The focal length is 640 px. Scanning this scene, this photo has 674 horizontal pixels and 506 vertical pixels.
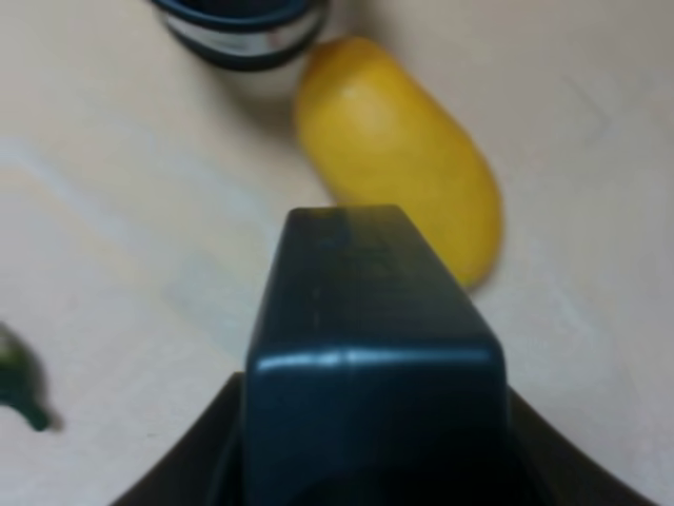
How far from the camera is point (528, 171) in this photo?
1.067 ft

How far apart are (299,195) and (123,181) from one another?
0.082m

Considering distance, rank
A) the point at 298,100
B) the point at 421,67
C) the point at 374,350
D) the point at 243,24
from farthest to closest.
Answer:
the point at 421,67 > the point at 298,100 > the point at 243,24 > the point at 374,350

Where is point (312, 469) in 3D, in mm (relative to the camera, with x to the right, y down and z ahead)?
(-4, 28, 84)

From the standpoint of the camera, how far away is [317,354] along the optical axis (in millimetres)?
83

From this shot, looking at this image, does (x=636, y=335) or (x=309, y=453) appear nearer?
(x=309, y=453)

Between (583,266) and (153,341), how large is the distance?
0.221 m

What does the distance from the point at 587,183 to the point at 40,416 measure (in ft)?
0.952

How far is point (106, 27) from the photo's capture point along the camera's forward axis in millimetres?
293

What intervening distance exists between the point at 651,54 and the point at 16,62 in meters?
0.304

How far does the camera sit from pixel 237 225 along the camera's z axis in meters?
0.309

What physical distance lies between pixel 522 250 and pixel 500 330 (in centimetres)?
4.3

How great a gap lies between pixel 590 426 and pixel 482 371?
29.6 cm

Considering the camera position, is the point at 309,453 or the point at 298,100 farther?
the point at 298,100

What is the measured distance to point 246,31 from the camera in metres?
0.209

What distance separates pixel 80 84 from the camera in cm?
29.5

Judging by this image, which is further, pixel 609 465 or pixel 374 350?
pixel 609 465

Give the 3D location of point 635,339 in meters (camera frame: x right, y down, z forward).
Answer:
(0.157, 0.046, 0.344)

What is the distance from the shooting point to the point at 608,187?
33.1 centimetres

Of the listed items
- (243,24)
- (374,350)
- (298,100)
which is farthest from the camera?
(298,100)

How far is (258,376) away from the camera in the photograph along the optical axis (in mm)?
83

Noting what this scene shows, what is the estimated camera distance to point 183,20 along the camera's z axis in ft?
0.696

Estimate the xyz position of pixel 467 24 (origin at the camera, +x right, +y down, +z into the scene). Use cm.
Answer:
(6.2, -11.1, 31.3)
